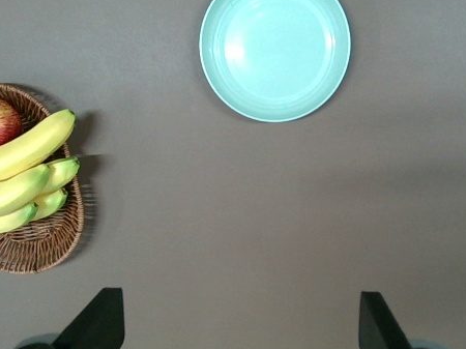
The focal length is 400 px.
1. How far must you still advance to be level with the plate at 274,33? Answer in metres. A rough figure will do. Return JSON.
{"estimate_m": 0.40}
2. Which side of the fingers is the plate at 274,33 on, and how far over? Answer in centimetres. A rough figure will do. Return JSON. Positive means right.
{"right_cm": 2}
